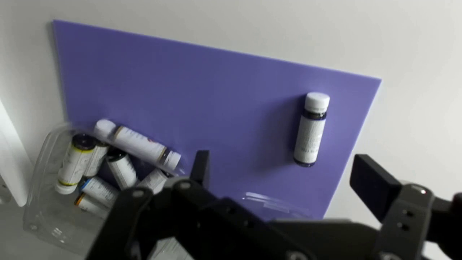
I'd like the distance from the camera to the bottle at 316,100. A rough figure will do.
25 cm

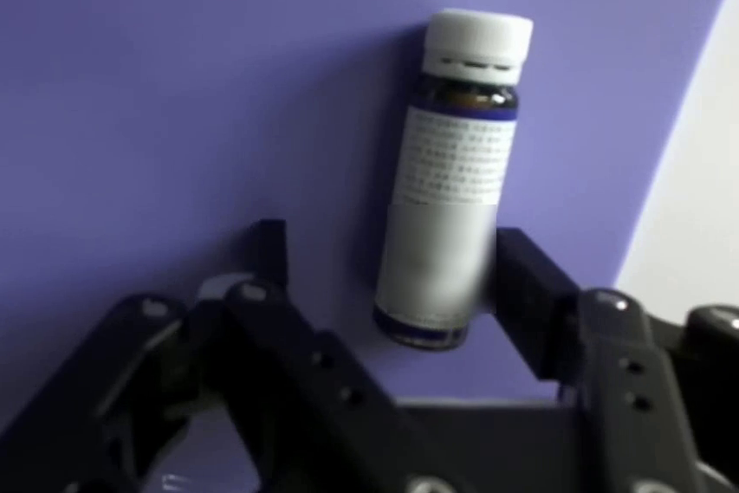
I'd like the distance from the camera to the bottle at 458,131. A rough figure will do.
13 cm

